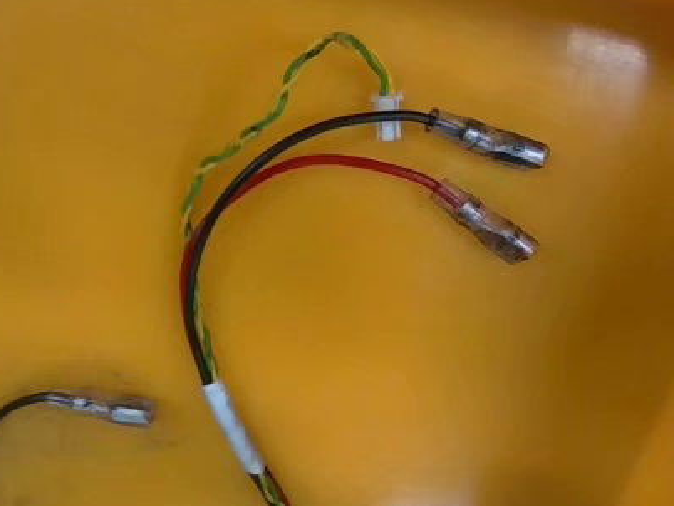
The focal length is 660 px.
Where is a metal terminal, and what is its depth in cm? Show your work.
Position in the image: (498, 144)
Opposite edges: (430, 122), (545, 160)
Apparent span = sqrt((545 - 430)^2 + (160 - 122)^2) = 121 px
Physical span: about 2.2 cm
Depth = focal length * physical span / apparent span = 660 * 2.2 / 121 = 12.0 cm
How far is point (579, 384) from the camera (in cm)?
13.9
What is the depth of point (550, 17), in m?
0.12
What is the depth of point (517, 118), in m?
0.12
